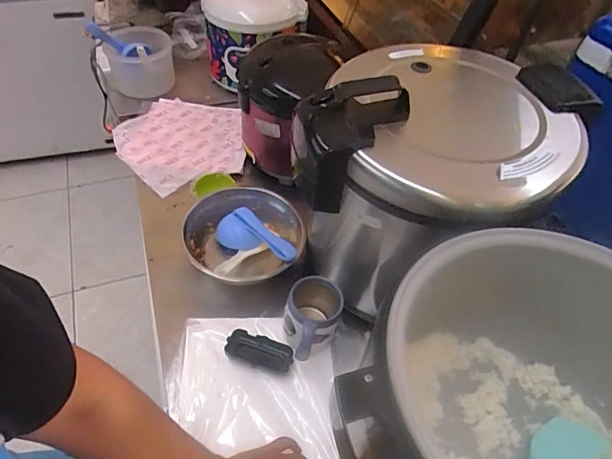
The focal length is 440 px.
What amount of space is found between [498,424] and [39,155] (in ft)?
8.247

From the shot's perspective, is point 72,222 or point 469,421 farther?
point 72,222

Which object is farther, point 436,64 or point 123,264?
point 123,264

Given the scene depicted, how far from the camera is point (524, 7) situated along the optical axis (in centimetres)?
93.0

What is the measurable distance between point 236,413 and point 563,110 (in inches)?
26.57

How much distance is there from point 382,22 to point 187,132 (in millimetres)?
723

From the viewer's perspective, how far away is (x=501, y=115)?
0.808m

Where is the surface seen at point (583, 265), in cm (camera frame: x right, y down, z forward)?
(32.4, 4.2, 52.6)

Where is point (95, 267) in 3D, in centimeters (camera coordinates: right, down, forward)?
(-95.2, 17.4, 194.0)

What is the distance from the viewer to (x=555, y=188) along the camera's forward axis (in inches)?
22.25

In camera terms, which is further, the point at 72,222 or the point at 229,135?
the point at 72,222

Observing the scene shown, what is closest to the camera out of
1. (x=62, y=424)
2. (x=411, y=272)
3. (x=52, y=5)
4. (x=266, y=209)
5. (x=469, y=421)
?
(x=62, y=424)

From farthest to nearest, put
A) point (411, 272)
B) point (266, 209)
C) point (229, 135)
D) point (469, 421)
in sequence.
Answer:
1. point (229, 135)
2. point (266, 209)
3. point (469, 421)
4. point (411, 272)

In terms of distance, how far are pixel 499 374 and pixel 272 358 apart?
34.9 cm

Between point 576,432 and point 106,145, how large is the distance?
235.0cm

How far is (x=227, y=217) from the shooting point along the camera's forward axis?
895 millimetres

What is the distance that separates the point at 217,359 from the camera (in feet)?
2.345

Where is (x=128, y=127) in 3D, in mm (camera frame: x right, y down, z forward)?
(-470, -269, 1141)

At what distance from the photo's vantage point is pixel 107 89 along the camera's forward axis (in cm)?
137.4

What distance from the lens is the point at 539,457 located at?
1.790 feet

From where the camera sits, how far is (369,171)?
56.6 centimetres

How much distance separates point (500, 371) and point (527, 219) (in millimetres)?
236

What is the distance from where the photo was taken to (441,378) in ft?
2.077
